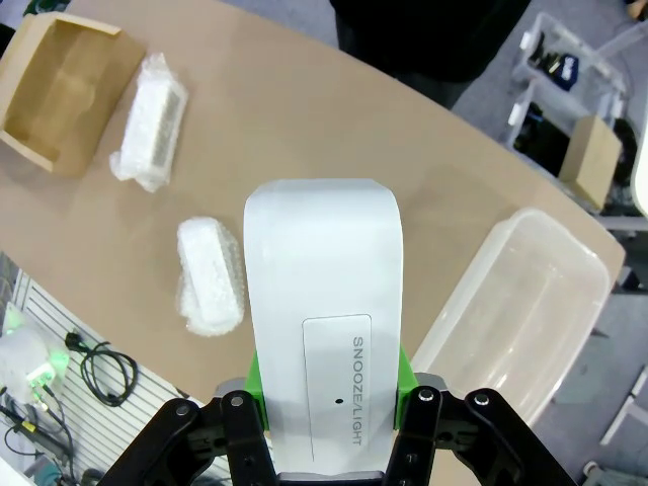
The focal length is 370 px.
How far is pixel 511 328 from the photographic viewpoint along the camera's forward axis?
0.537 meters

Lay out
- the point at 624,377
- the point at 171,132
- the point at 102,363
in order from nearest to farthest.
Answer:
the point at 171,132 < the point at 102,363 < the point at 624,377

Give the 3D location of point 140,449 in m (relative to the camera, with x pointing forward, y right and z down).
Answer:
(0.086, -0.053, 0.057)

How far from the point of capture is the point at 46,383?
659 millimetres

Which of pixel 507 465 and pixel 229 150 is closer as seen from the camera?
pixel 507 465

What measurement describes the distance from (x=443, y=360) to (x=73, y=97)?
0.780 meters

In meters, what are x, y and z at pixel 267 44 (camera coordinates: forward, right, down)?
(0.509, -0.087, -0.321)

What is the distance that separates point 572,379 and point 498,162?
99.6 cm

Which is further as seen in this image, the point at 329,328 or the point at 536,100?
the point at 536,100

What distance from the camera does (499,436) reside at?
8.9 cm

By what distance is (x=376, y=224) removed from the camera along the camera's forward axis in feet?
0.343

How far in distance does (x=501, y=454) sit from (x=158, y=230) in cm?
55.1

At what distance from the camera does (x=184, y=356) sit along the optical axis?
1.807 feet

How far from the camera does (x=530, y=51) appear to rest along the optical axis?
1259mm

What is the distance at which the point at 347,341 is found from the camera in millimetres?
111

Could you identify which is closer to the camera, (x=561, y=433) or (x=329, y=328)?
(x=329, y=328)

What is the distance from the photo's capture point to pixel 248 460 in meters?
0.084

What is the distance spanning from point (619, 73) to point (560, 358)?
175.2 cm

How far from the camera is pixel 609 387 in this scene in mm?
1445

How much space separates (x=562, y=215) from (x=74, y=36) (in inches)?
36.60

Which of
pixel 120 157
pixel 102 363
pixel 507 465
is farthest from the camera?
pixel 102 363

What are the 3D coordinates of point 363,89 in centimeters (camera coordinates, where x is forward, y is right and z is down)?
(51.3, 6.0, -23.9)

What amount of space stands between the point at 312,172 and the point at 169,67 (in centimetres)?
29.9
